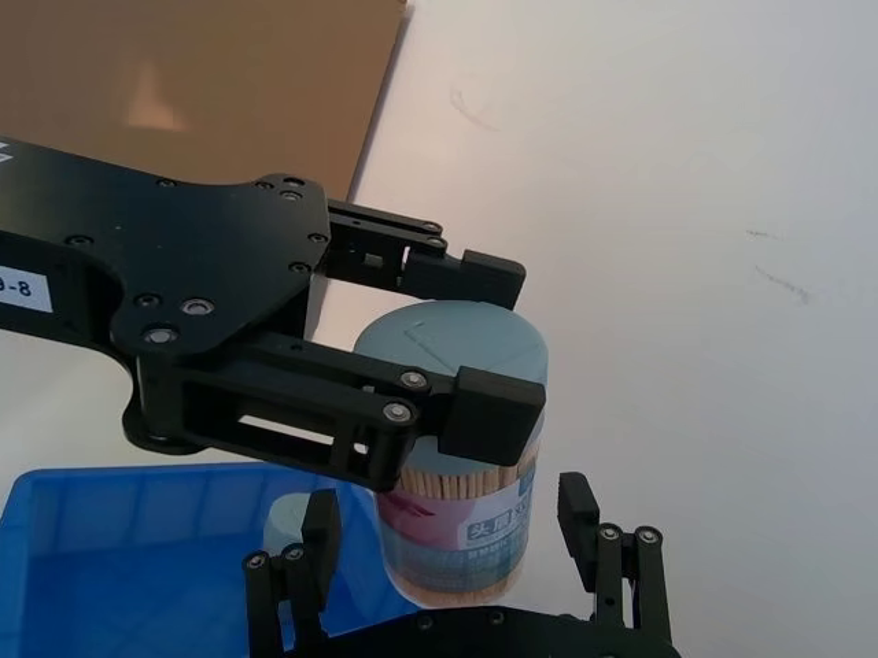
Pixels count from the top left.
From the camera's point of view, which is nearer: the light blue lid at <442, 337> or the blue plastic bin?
light blue lid
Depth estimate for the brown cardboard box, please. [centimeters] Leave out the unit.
59.9
